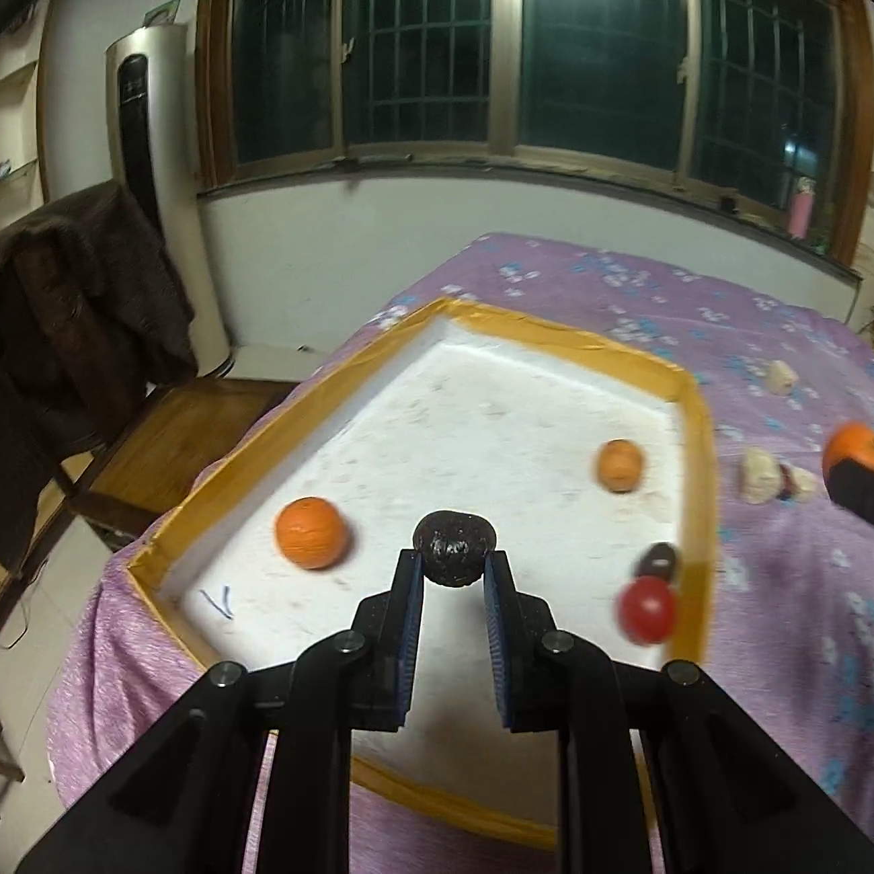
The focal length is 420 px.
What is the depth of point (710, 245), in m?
1.017
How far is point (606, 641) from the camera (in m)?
0.168
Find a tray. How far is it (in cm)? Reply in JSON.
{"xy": [698, 429], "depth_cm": 23.7}
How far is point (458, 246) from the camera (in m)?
1.297
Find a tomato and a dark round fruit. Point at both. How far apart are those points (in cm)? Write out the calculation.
Tomato: at (647, 610), depth ≈ 15.5 cm
Dark round fruit: at (454, 545), depth ≈ 12.1 cm
Offset across the image ≈ 9.2 cm
Depth offset = 15.5 - 12.1 = 3.4 cm
Total distance = √(offset across the image² + depth offset²) = √(9.2² + 3.4²) = 9.8 cm
